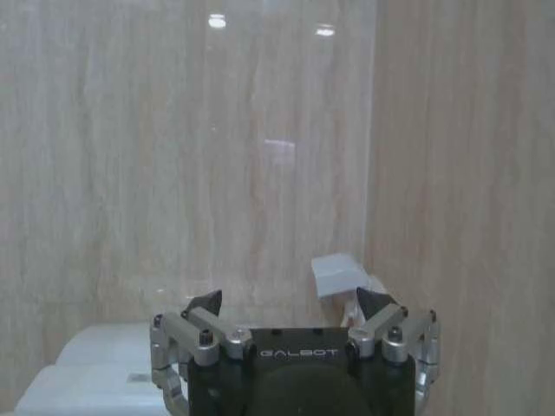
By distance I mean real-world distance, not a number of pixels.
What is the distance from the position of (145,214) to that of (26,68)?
0.37 meters

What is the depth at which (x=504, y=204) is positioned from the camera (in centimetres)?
31.1

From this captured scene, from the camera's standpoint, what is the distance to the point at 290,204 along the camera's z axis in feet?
2.35

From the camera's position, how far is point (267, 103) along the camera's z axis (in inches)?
27.01

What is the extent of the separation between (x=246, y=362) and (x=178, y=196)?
0.62 meters

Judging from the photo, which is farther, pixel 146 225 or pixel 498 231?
pixel 146 225

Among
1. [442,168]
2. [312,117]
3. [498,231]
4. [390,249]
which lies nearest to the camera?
[498,231]

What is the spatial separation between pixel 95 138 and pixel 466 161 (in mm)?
767

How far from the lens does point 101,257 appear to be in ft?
2.31

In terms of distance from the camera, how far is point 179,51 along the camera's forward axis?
2.185 feet

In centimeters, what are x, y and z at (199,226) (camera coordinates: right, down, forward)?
(-20.1, 2.4, 70.9)

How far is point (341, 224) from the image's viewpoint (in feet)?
2.38

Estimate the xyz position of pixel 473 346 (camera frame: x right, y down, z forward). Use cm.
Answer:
(24.5, 12.6, 35.1)

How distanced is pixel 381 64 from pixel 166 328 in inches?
25.61

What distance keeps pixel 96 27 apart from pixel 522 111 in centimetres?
82.1

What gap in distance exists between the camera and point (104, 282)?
0.71 metres

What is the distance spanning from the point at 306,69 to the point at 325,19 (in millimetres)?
102

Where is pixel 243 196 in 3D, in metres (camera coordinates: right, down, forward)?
(-0.091, -0.033, 0.706)

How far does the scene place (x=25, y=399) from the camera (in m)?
0.45

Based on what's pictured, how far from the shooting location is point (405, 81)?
1.757 feet

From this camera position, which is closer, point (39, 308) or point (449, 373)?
point (449, 373)

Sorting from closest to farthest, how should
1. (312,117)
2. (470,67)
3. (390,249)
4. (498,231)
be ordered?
1. (498,231)
2. (470,67)
3. (390,249)
4. (312,117)

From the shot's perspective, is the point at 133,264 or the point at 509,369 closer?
the point at 509,369
